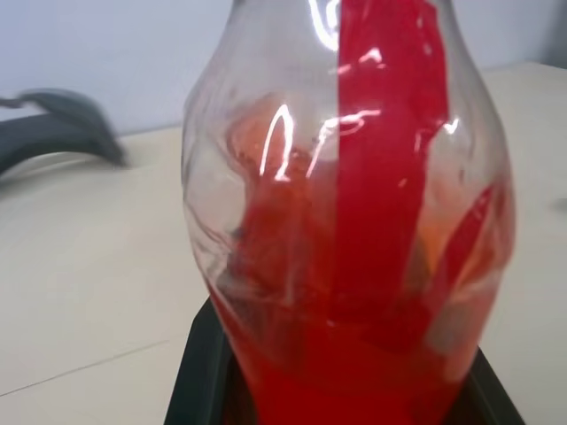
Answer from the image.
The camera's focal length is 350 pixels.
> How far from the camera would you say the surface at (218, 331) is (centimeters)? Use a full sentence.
The z-distance from the camera to the surface at (218, 331) is 6.4 cm.
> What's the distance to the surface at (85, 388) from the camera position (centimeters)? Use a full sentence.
Seen from the camera, the surface at (85, 388) lies at a depth of 20.5 cm.
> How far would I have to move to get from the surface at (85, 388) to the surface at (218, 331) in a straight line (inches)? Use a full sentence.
A straight line from the surface at (85, 388) to the surface at (218, 331) would be 7.7 in long.
